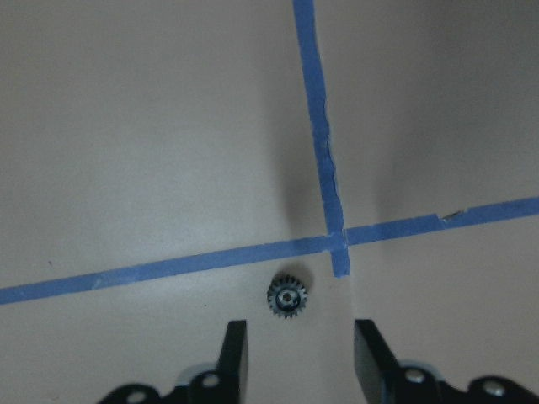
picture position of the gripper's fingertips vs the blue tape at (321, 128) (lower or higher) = lower
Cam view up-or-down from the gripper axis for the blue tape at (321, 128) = up
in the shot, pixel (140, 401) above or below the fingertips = below
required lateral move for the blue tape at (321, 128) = right
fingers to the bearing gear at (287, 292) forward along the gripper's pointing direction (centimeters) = 6
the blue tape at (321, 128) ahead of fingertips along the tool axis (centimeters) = 5
